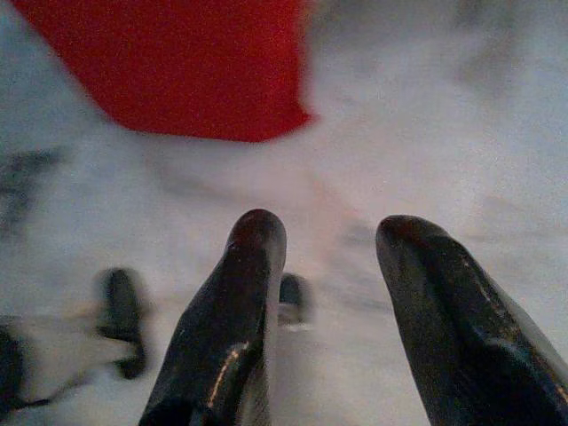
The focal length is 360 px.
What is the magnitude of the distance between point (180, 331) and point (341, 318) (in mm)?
572

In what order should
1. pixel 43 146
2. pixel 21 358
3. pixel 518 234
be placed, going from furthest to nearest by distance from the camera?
pixel 43 146 > pixel 518 234 > pixel 21 358

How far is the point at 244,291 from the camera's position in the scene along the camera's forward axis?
6.3 cm

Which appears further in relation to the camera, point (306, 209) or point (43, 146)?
point (43, 146)

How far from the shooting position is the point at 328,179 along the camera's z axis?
2.039 ft

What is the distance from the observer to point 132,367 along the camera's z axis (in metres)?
0.578

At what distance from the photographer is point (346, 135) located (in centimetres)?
62.8

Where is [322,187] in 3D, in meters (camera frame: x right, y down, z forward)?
(0.069, -0.035, 0.621)

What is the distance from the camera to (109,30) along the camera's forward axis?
409mm

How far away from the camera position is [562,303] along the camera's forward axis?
0.582 metres

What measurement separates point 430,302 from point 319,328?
56.1 cm

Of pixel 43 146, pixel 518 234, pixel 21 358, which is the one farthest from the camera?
pixel 43 146

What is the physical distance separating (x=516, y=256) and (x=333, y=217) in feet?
1.025

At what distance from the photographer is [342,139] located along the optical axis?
0.627 meters

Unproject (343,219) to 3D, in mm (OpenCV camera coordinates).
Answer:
(103, 20, 613)

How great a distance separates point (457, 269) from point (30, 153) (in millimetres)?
960

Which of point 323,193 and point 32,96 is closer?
point 323,193

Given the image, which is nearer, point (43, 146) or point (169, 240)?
point (169, 240)

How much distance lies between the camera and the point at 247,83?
48.4 cm

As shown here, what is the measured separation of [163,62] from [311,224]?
13.19 inches

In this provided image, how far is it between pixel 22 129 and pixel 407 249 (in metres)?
0.985

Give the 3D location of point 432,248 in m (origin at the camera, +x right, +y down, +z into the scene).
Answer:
(0.031, 0.008, 0.074)

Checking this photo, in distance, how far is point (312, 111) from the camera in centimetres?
63.4
